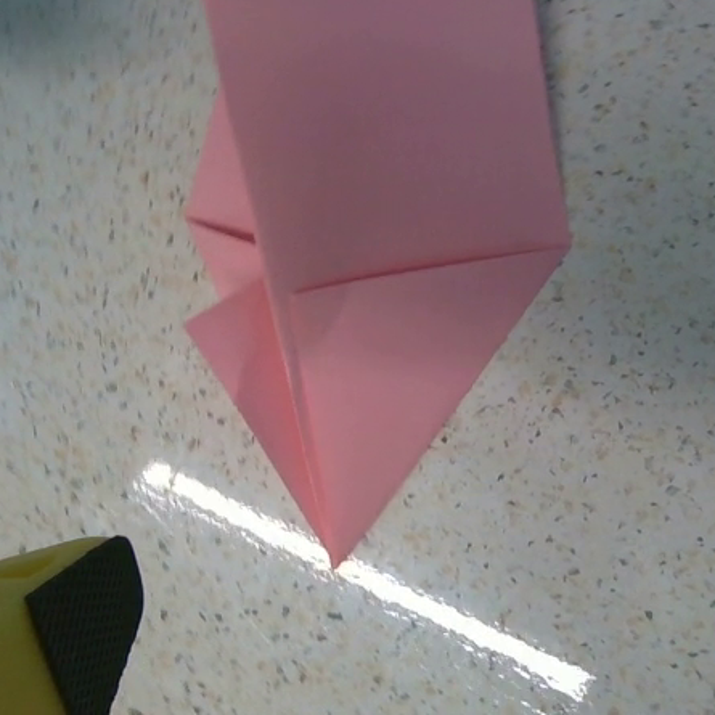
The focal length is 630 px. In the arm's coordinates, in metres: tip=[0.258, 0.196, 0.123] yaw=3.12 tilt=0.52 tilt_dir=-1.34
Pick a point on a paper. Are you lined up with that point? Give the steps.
Paper: pixel (378, 216)
Where the gripper would land: (490, 457)
Error right in the picture ≈ -0.034 m
Error up in the picture ≈ 0.077 m
Picture right, in the arm's axes = (cos(yaw), sin(yaw)) = (cos(3.12), sin(3.12)) = (-1.000, 0.022)
Picture up, in the arm's axes = (-sin(yaw), cos(yaw)) = (-0.022, -1.000)
Move = error right × picture right + error up × picture up = -0.034 × (-1.000, 0.022) + 0.077 × (-0.022, -1.000) = (0.032, -0.078) m
Goal = tip + move = (0.258, 0.196) + (0.032, -0.078) = (0.290, 0.118) m
Distance to move = √(0.032² + (-0.078)²) = 0.084 m
Lined up (within 0.02 m)? 0.084 ≥ 0.02, so no
